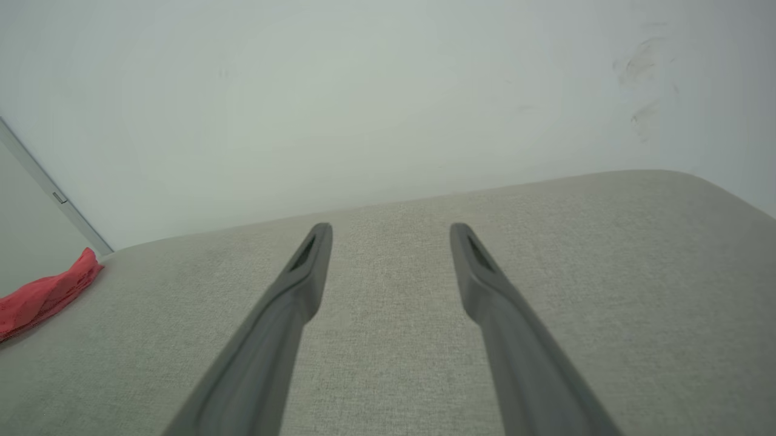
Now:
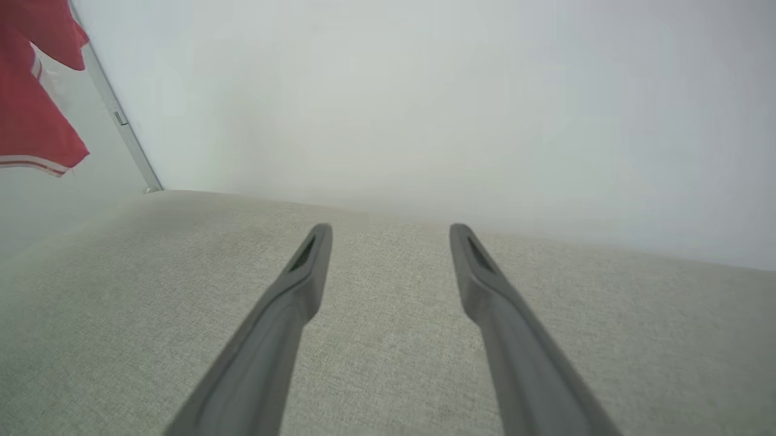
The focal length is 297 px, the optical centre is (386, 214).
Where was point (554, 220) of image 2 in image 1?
[460, 182]
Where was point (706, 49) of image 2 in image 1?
[518, 24]
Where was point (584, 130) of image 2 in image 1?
[455, 106]
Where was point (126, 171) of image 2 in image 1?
[76, 246]
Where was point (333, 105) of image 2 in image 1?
[255, 134]
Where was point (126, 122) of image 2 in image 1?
[66, 200]
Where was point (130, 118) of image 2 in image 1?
[68, 195]
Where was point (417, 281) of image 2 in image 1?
[343, 246]
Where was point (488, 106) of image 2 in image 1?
[379, 106]
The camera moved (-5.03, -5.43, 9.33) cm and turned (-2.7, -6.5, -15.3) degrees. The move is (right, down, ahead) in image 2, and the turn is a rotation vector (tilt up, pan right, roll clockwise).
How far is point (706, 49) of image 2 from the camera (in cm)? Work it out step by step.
In image 1: (518, 24)
Lens distortion: too large to triangulate
Depth by eye ≈ 34.0 cm
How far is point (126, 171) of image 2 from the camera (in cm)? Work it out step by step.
In image 1: (76, 246)
Lens distortion: too large to triangulate
Depth by eye ≈ 82.4 cm
